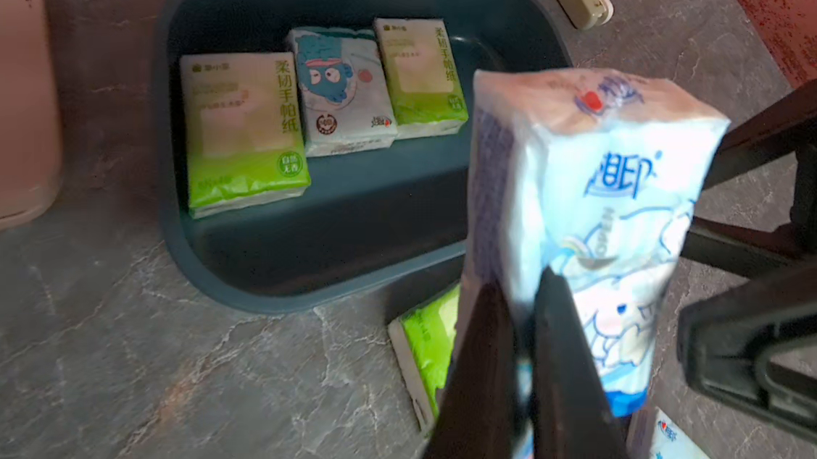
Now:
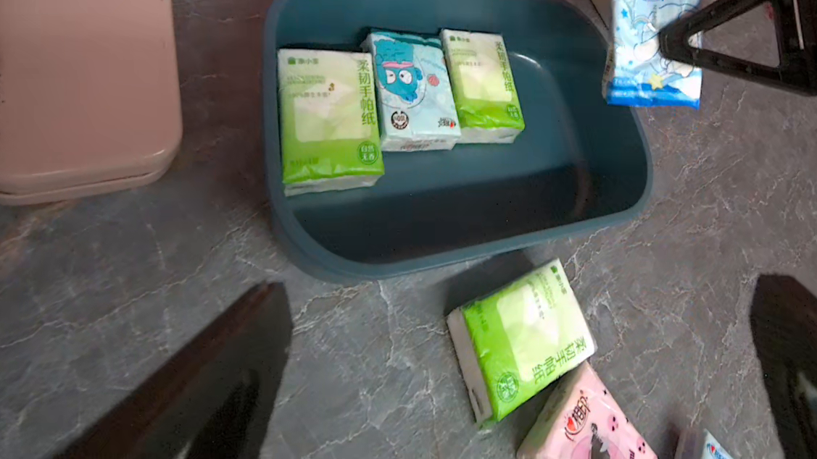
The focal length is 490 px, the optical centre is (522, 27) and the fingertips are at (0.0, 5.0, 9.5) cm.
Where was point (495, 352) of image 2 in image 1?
[437, 362]
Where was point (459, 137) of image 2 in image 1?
[397, 135]
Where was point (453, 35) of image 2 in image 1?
[387, 24]
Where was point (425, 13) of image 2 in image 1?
[355, 2]
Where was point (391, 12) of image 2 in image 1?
[314, 4]
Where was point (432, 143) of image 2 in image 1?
[366, 144]
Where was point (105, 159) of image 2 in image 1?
out of view
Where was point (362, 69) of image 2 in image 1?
[282, 71]
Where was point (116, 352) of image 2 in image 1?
out of view
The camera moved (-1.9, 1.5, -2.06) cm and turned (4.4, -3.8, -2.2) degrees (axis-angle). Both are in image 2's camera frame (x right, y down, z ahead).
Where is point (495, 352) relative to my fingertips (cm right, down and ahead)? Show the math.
Match in image 1: (437, 362)
Lens distortion: small
With the camera's turn undone = (437, 362) rotated by (-4.4, 3.8, 2.2) degrees = (452, 413)
Disparity in y = 413 - 352 = 61 px
Pixels from centre = 413 - 27 = 386 px
Depth = (focal length * move down - pixels from centre * move ahead) / disparity = (490 * 1.5 - 386 * (-2.06)) / 61 = (735 - (-795.16)) / 61 = 1530.16 / 61 = 25.1 cm
Right of the camera: about -1.4 cm
Down from the camera: about 15.7 cm
Offset = (right, down, depth) - fingertips = (-1.4, 15.7, 25.1) - (0.0, 5.0, 9.5) = (-1.4, 10.7, 15.6) cm
Between the fingers? no
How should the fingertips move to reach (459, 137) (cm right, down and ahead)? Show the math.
Match in image 1: (397, 135)
Lens distortion: small
With the camera's turn undone = (397, 135) rotated by (-4.4, 3.8, 2.2) degrees = (424, 169)
Disparity in x = 424 - 459 = -35 px
Pixels from centre = 424 - 522 = -98 px
Depth = (focal length * move right - pixels from centre * move ahead) / disparity = (490 * (-1.9) - (-98) * (-2.06)) / (-35) = (-931 - 201.88) / (-35) = -1132.88 / (-35) = 32.4 cm
Right of the camera: about -4.1 cm
Down from the camera: about 6.8 cm
Offset = (right, down, depth) - fingertips = (-4.1, 6.8, 32.4) - (0.0, 5.0, 9.5) = (-4.1, 1.8, 22.9) cm
Between the fingers? no
